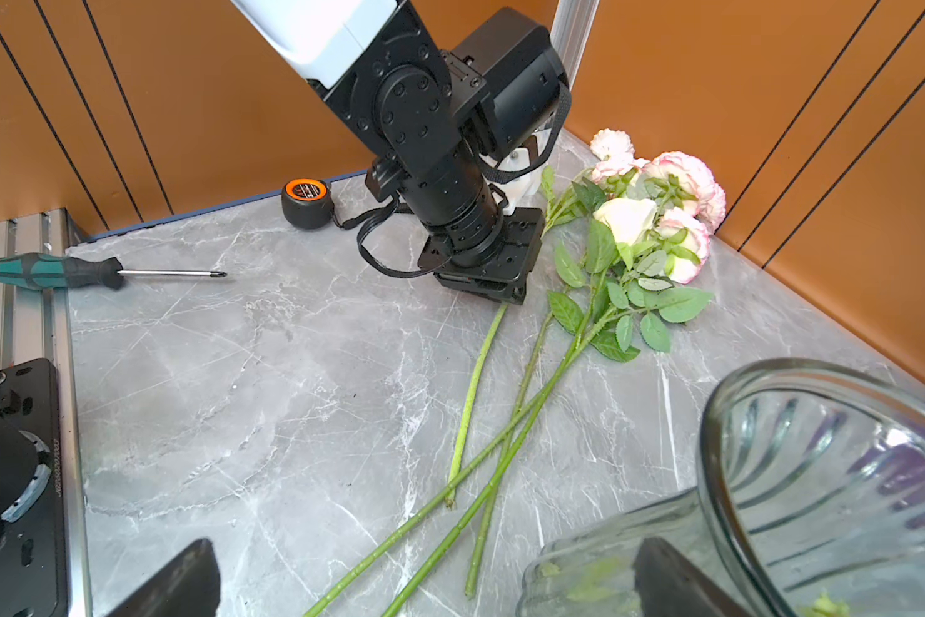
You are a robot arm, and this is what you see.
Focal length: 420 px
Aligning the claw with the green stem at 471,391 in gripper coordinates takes 4.3 centimetres right and 12.8 centimetres down.
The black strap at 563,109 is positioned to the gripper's right.
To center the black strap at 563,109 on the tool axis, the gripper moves 9.5 centimetres right and 7.7 centimetres up.
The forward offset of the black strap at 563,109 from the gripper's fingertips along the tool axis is 24.6 centimetres.
